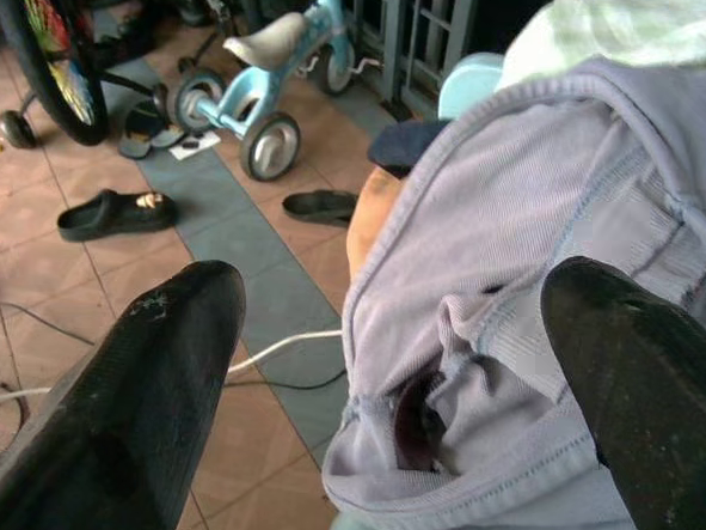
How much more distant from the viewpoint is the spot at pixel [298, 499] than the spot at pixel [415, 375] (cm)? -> 57.2 centimetres
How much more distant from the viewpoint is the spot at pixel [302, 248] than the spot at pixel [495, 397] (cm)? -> 82.0 centimetres
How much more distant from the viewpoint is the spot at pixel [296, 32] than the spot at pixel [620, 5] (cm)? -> 76.2 centimetres
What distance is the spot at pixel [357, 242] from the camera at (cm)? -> 28.6 centimetres
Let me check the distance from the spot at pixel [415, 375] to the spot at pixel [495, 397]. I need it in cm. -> 3.7 centimetres
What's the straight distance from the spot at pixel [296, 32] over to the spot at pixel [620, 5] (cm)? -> 88.6 centimetres
